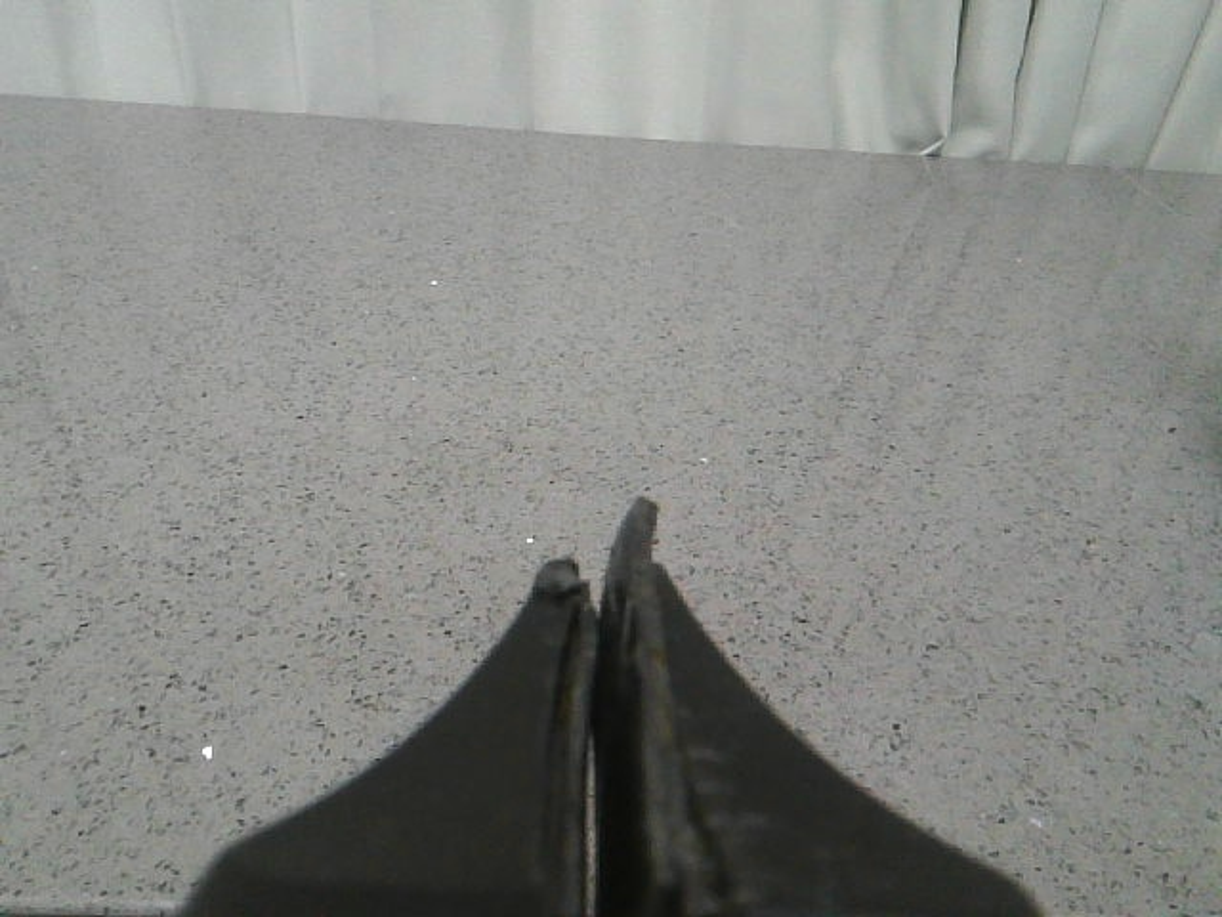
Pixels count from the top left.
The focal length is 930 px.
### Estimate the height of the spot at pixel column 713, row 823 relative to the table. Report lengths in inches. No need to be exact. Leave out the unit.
8

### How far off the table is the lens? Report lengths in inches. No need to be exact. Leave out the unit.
10

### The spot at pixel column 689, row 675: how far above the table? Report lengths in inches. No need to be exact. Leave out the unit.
7

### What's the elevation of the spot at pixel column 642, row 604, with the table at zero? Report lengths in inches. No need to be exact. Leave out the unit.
7

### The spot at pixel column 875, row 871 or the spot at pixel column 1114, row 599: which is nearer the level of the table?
spot at pixel column 1114, row 599

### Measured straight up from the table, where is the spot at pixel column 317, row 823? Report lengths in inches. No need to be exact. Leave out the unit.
8

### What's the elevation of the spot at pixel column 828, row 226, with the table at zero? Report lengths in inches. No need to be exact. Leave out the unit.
0

